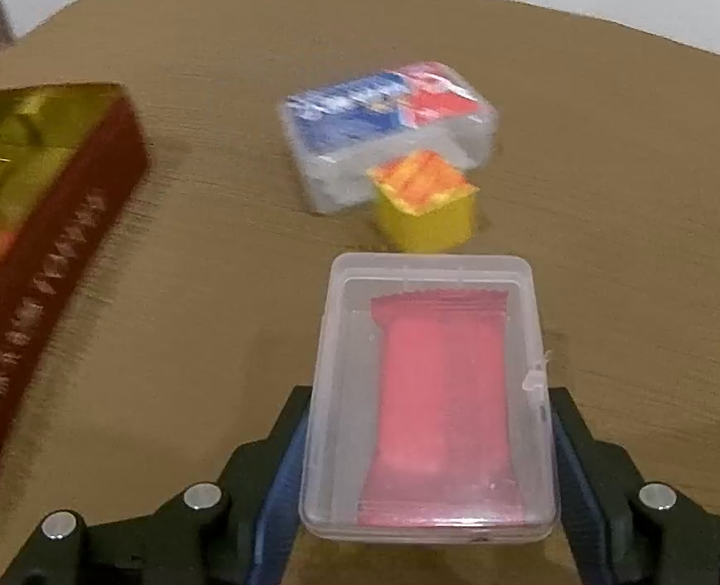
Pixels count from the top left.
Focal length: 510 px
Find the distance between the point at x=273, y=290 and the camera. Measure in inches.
Estimated at 8.2 in.
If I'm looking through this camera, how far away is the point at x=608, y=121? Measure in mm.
260 mm from the camera.
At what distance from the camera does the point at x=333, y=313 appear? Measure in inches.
Roughly 4.8 in.
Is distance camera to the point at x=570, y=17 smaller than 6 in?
no
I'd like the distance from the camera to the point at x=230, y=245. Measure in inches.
About 8.9 in from the camera.
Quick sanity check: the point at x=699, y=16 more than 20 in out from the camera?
no
